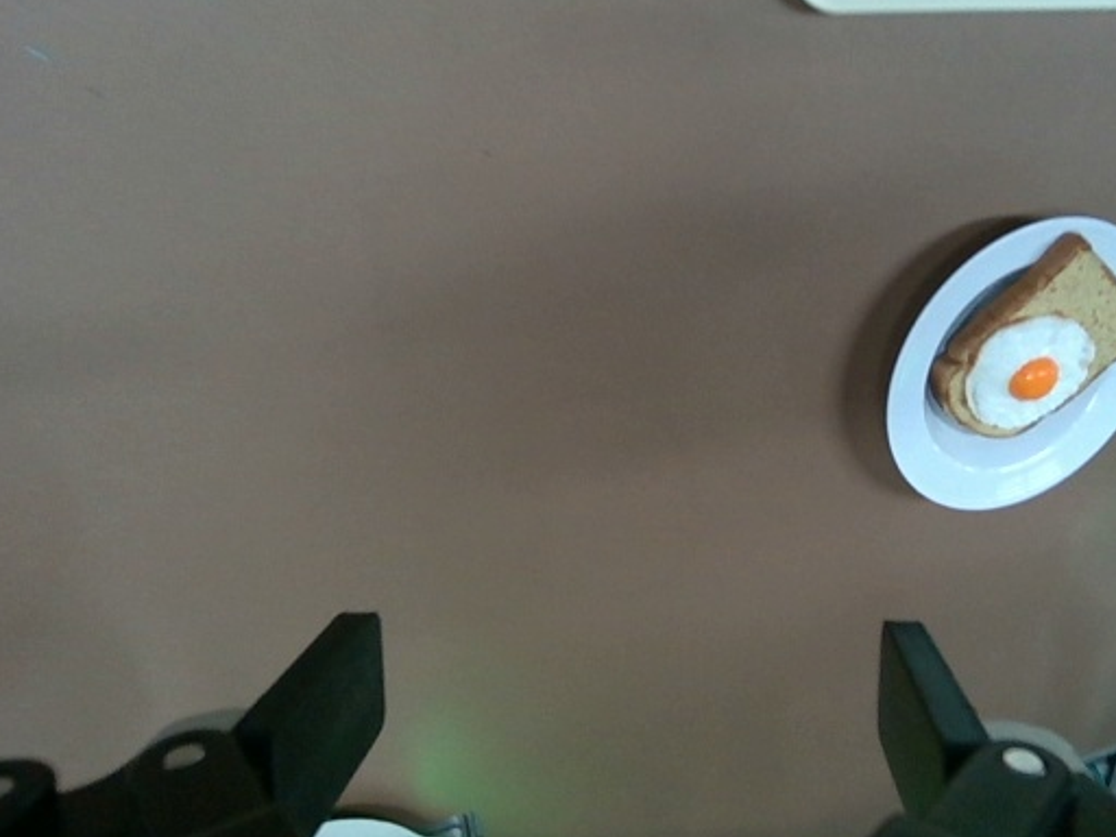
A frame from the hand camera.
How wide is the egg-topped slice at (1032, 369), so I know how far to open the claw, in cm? 9 centimetres
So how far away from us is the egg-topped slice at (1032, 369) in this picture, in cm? 56 centimetres
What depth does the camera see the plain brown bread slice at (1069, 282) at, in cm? 53 centimetres
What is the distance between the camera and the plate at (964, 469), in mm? 600 millimetres
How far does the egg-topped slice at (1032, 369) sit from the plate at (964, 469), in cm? 9 centimetres
